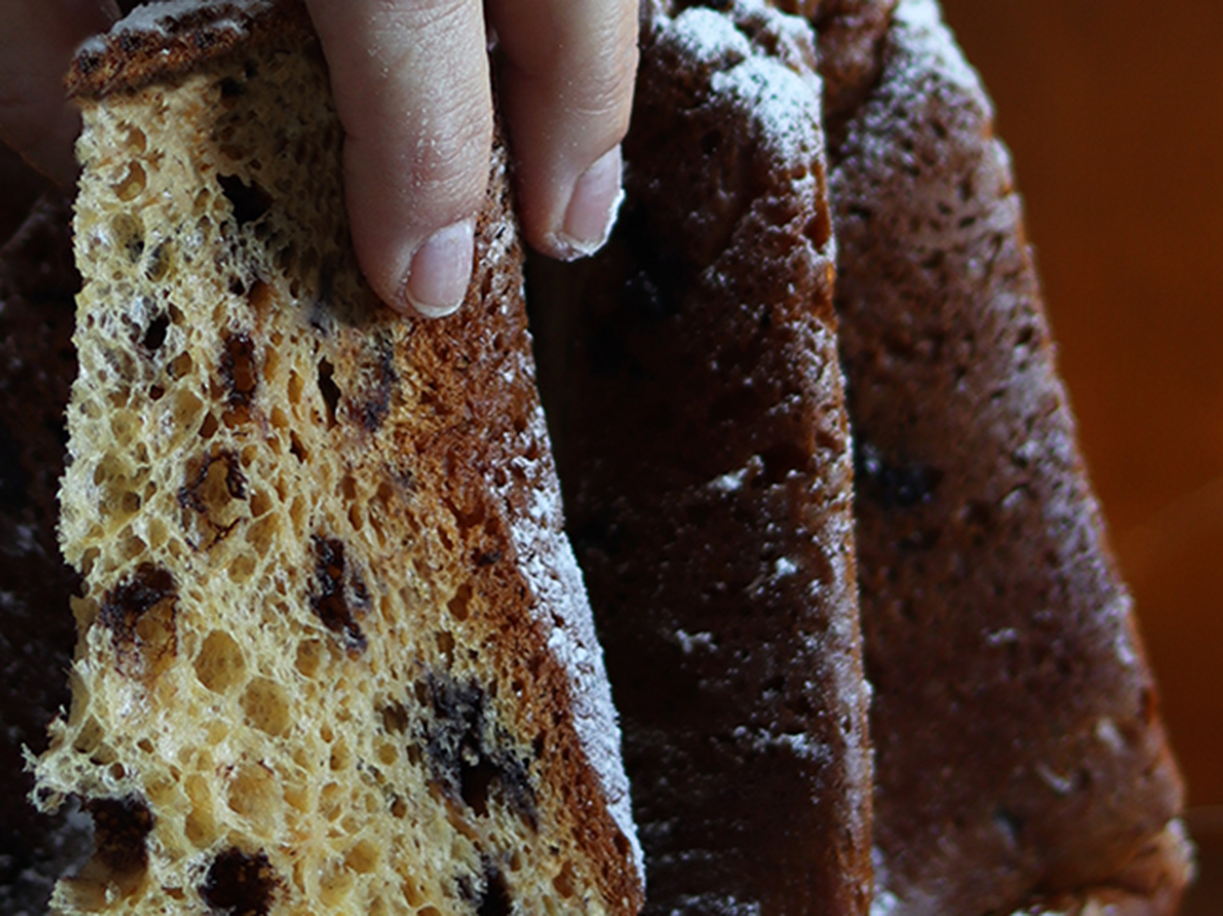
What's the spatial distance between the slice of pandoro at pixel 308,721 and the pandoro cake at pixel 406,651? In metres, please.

0.015 metres or so.

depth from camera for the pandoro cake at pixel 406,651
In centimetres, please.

Roughly 46.1 centimetres.

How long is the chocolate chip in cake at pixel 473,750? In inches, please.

close to 0.8 inches

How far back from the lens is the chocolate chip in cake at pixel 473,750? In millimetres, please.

462 millimetres.

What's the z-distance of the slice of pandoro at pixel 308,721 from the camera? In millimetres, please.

The camera is 458 millimetres from the slice of pandoro at pixel 308,721.

